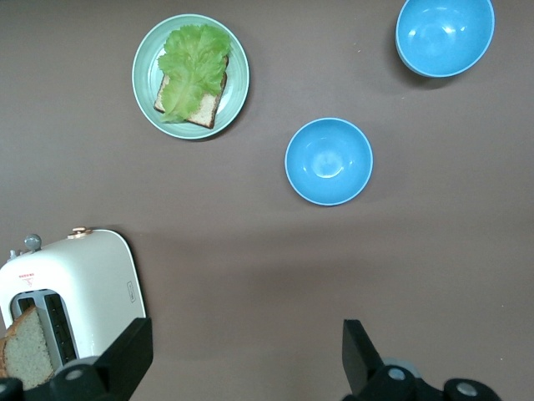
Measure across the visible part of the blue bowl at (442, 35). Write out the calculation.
True size ~ 13.2 cm
Edge pixels: (395, 38), (491, 38)
Size in pixels = 491 - 395 = 96 px
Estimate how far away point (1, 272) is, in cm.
44.7
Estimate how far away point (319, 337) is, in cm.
58.7
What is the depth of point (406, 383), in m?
0.099
